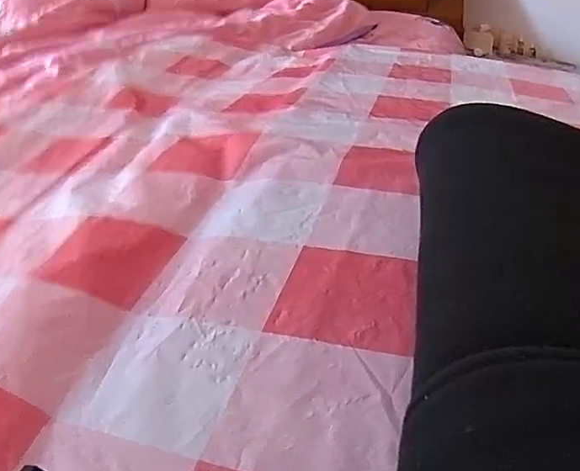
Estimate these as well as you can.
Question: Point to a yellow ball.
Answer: No yellow ball visible.

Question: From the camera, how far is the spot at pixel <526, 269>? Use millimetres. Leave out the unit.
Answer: 126

